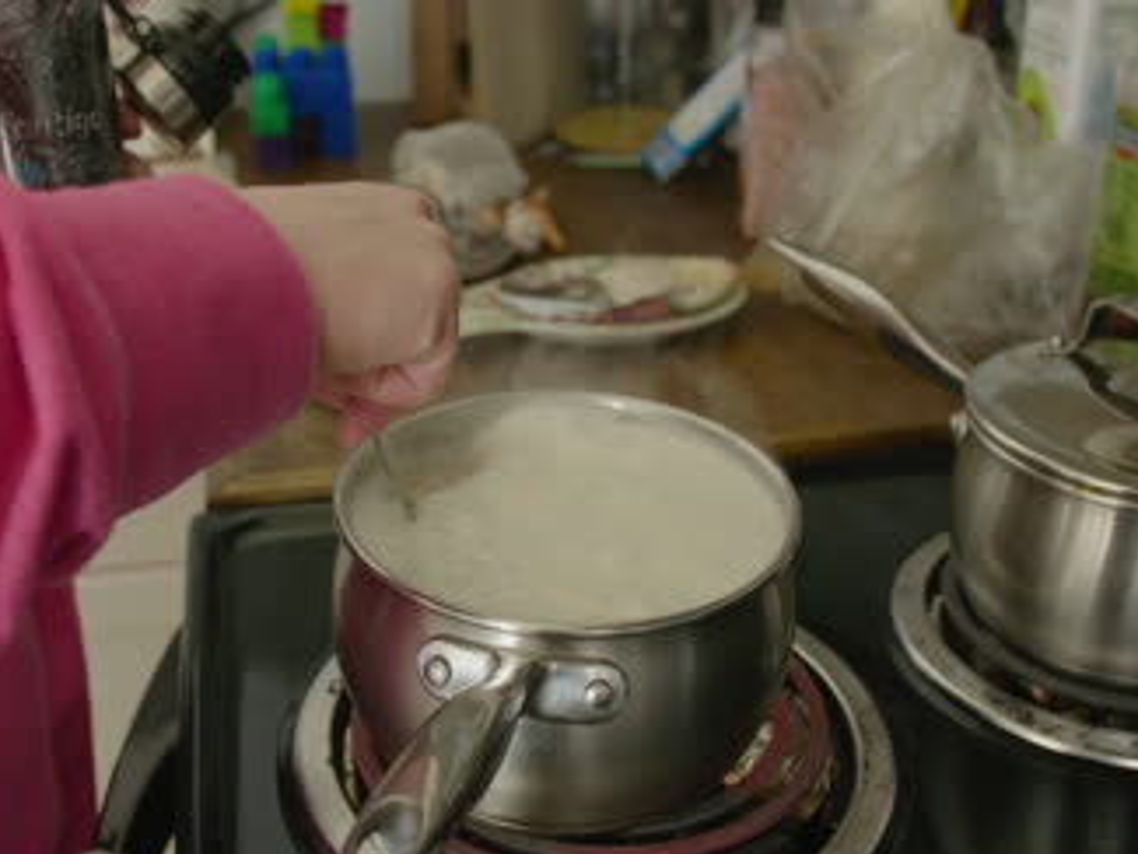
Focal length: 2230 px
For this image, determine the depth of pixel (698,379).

132.7 cm

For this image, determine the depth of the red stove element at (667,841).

89.0 cm

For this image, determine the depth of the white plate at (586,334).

134.8 cm

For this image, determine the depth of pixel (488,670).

81.5 cm

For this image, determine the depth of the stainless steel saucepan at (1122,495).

93.1 cm

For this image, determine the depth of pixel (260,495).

115.7 cm

